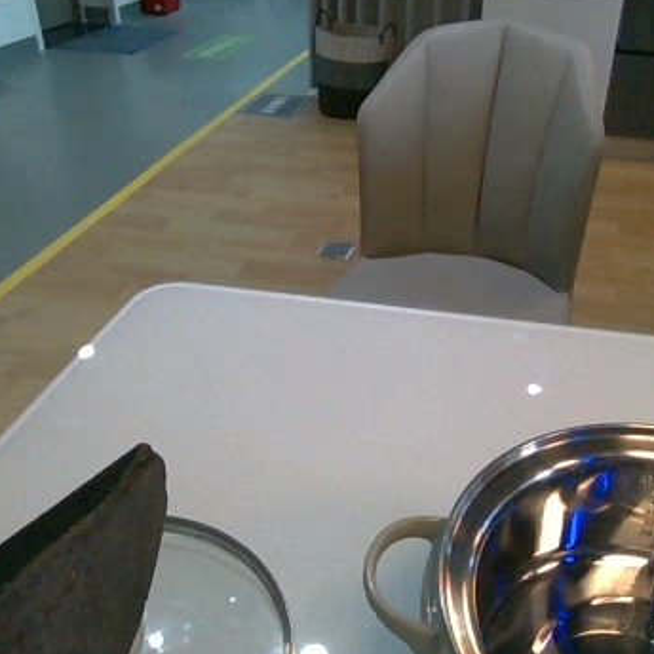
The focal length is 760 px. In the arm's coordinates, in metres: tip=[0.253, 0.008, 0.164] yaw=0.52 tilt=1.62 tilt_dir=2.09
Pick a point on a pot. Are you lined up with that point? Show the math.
Pot: pixel (455, 575)
Where the gripper would land, going straight down: below the image
Error right in the image ≈ 0.023 m
Error up in the image ≈ 0.185 m
Image right, in the arm's axes = (cos(yaw), sin(yaw)) = (cos(0.52), sin(0.52)) = (0.868, 0.497)
Image up, in the arm's axes = (-sin(yaw), cos(yaw)) = (-0.497, 0.868)
Move = error right * image right + error up * image up = 0.023 * (0.868, 0.497) + 0.185 * (-0.497, 0.868) = (-0.072, 0.172) m
New position = tip + move = (0.253, 0.008) + (-0.072, 0.172) = (0.181, 0.180) m
Distance to move = sqrt((-0.072)^2 + 0.172^2) = 0.186 m
Lined up (within 0.02 m)? 0.186 >= 0.02, so no
